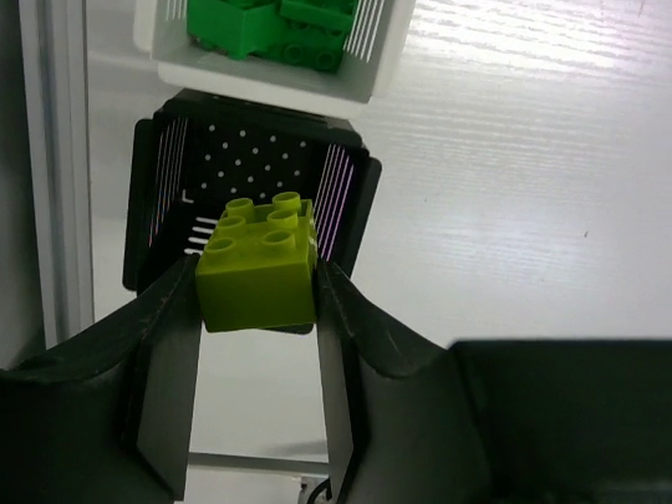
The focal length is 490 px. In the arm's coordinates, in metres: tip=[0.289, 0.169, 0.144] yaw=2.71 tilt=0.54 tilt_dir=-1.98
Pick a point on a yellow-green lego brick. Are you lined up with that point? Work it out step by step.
Yellow-green lego brick: pixel (254, 284)
Where the gripper would land: (260, 270)
Error right in the image ≈ -0.001 m
Error up in the image ≈ 0.004 m
Image right, in the arm's axes = (cos(yaw), sin(yaw)) = (cos(2.71), sin(2.71)) = (-0.908, 0.418)
Image up, in the arm's axes = (-sin(yaw), cos(yaw)) = (-0.418, -0.908)
Move = error right * image right + error up * image up = -0.001 * (-0.908, 0.418) + 0.004 * (-0.418, -0.908) = (-0.001, -0.004) m
New position = tip + move = (0.289, 0.169) + (-0.001, -0.004) = (0.288, 0.165) m
Distance to move = sqrt((-0.001)^2 + (-0.004)^2) = 0.004 m
Lined up (within 0.02 m)? 0.004 < 0.02, so yes
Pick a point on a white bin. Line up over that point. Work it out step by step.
White bin: pixel (159, 35)
Where the gripper would land: (260, 270)
Error right in the image ≈ -0.034 m
Error up in the image ≈ 0.068 m
Image right, in the arm's axes = (cos(yaw), sin(yaw)) = (cos(2.71), sin(2.71)) = (-0.908, 0.418)
Image up, in the arm's axes = (-sin(yaw), cos(yaw)) = (-0.418, -0.908)
Move = error right * image right + error up * image up = -0.034 * (-0.908, 0.418) + 0.068 * (-0.418, -0.908) = (0.002, -0.076) m
New position = tip + move = (0.289, 0.169) + (0.002, -0.076) = (0.291, 0.093) m
Distance to move = sqrt(0.002^2 + (-0.076)^2) = 0.076 m
Lined up to begin with (within 0.02 m)? 0.076 >= 0.02, so no
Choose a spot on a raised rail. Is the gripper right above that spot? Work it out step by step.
Raised rail: pixel (54, 97)
Where the gripper would land: (260, 270)
Error right in the image ≈ -0.138 m
Error up in the image ≈ 0.033 m
Image right, in the arm's axes = (cos(yaw), sin(yaw)) = (cos(2.71), sin(2.71)) = (-0.908, 0.418)
Image up, in the arm's axes = (-sin(yaw), cos(yaw)) = (-0.418, -0.908)
Move = error right * image right + error up * image up = -0.138 * (-0.908, 0.418) + 0.033 * (-0.418, -0.908) = (0.112, -0.088) m
New position = tip + move = (0.289, 0.169) + (0.112, -0.088) = (0.401, 0.081) m
Distance to move = sqrt(0.112^2 + (-0.088)^2) = 0.142 m
Lined up (within 0.02 m)? 0.142 >= 0.02, so no
